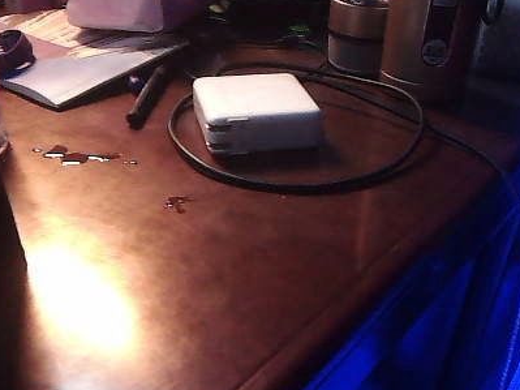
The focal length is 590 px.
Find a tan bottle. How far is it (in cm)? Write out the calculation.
Pixel: (430, 30)
Edges: (387, 17), (476, 35)
Span in the image = √((476 - 387)² + (35 - 17)²) = 91 px
Real span ≈ 7.0 cm
Distance from the camera = focal length × real span / span in the image = 590 × 7.0 / 91 = 45.4 cm
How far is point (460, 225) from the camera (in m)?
0.37
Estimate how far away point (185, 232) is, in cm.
32.9
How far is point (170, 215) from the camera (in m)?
0.34
